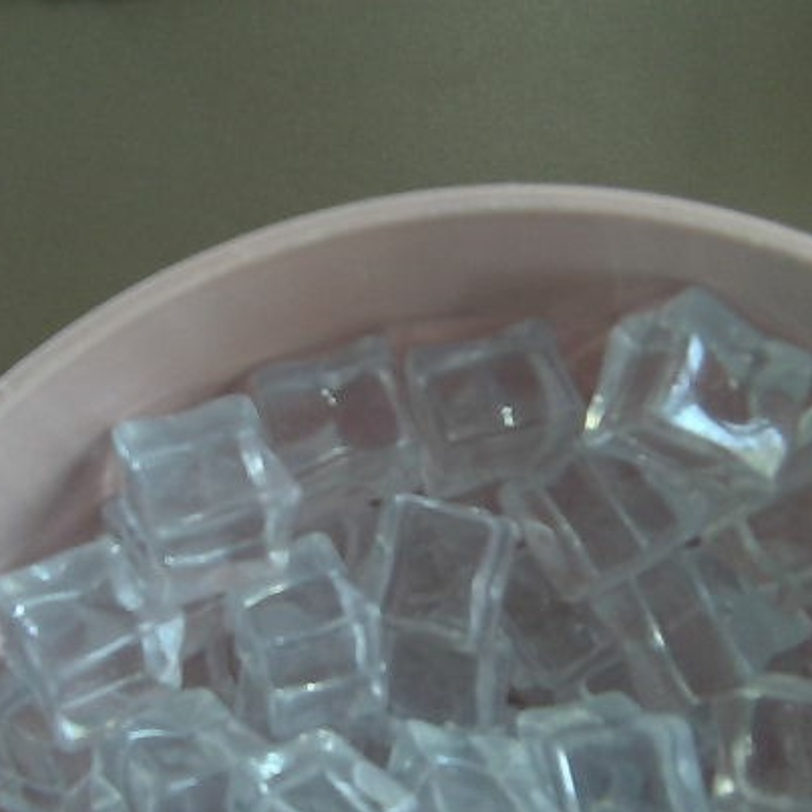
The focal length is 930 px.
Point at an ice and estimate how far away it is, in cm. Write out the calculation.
Pixel: (495, 400)
Endpoints: (417, 424), (575, 388)
Apparent size = √((575 - 417)² + (424 - 388)²) = 162 px
Physical size ≈ 2.5 cm
Depth = focal length × physical size / apparent size = 930 × 2.5 / 162 = 14.4 cm
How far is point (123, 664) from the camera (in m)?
0.141
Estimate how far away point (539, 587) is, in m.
0.150
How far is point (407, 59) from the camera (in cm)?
22.5
